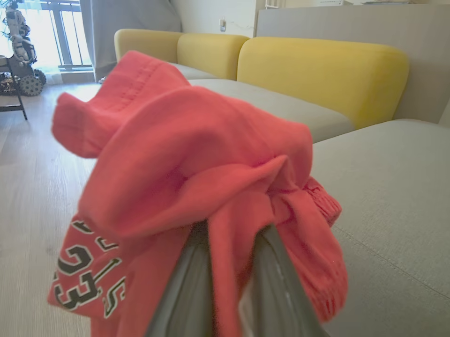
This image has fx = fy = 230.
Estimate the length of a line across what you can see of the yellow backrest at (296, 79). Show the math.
Actual size ≈ 110.8 cm
Opposite edges: (237, 73), (403, 90)
Apparent size = √((403 - 237)² + (90 - 73)²) = 167 px
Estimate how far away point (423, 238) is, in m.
0.382
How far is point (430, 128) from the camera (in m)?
0.891
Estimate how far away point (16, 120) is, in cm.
166.1
